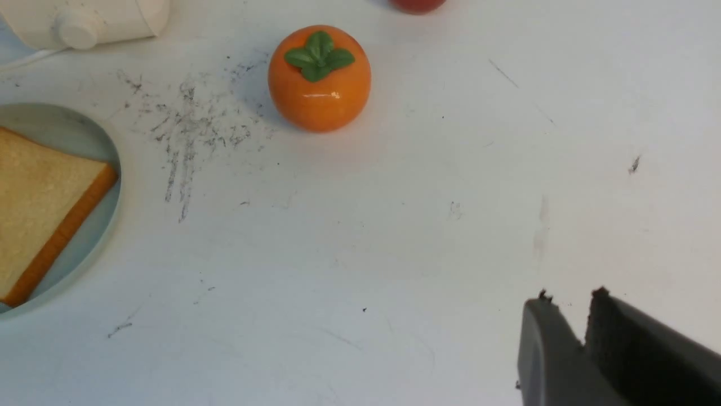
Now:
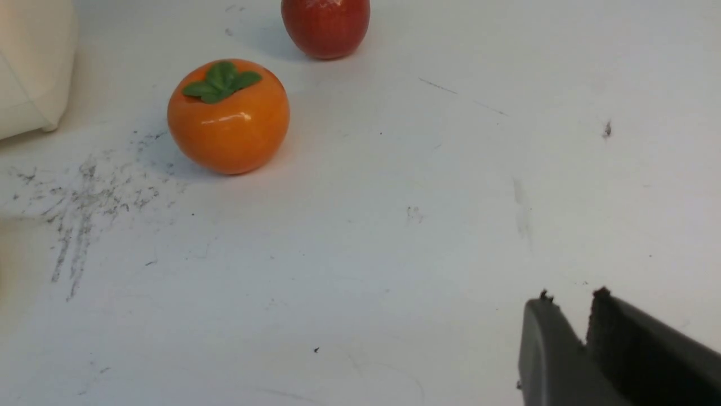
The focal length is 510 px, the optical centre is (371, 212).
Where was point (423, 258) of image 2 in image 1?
[455, 253]
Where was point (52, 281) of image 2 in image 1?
[165, 200]
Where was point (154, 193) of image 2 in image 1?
[246, 132]
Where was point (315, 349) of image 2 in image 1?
[363, 309]
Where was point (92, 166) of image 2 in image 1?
[191, 87]
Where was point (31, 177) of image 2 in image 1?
[138, 86]
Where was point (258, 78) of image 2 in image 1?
[351, 60]
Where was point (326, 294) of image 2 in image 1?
[376, 265]
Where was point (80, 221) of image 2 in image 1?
[185, 146]
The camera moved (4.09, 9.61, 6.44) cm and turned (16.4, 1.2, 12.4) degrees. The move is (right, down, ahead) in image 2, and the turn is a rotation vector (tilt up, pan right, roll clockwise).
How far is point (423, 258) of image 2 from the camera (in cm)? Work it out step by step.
Same point in image 1: (455, 253)
Lens distortion: small
Without the rotation = (455, 253) rotated by (-16.4, -1.2, -12.4) degrees = (473, 386)
Shift in y = 386 − 258 = 128 px
Pixels from centre = 386 − 212 = 174 px
Depth = (focal length × move down − pixels from centre × move ahead) ÷ shift = (510 × 9.61 − 174 × 6.44) ÷ 128 = (4901.1 − 1120.56) ÷ 128 = 3780.54 ÷ 128 = 29.5 cm
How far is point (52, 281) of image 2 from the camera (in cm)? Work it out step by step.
Same point in image 1: (165, 200)
Lens distortion: small
Without the rotation = (165, 200) rotated by (-16.4, -1.2, -12.4) degrees = (161, 398)
Shift in y = 398 − 281 = 117 px
Pixels from centre = 398 − 212 = 186 px
Depth = (focal length × move down − pixels from centre × move ahead) ÷ shift = (510 × 9.61 − 186 × 6.44) ÷ 117 = (4901.1 − 1197.84) ÷ 117 = 3703.26 ÷ 117 = 31.7 cm
